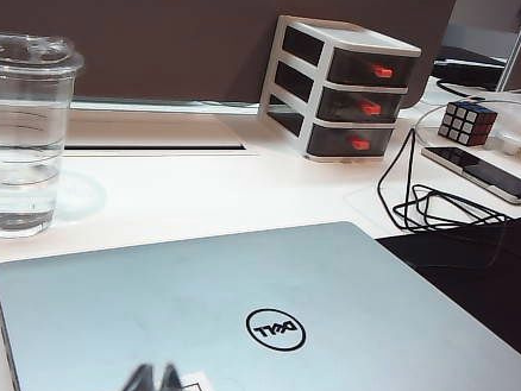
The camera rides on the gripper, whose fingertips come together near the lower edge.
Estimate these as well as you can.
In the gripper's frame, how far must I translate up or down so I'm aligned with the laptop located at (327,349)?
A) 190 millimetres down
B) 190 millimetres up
A
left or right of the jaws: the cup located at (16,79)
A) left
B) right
A
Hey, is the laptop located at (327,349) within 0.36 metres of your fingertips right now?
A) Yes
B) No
A
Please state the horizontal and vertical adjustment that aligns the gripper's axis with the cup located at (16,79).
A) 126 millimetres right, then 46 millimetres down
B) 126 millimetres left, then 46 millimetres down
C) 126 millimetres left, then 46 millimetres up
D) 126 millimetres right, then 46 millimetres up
B
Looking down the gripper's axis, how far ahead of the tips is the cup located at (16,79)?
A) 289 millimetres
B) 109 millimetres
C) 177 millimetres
A
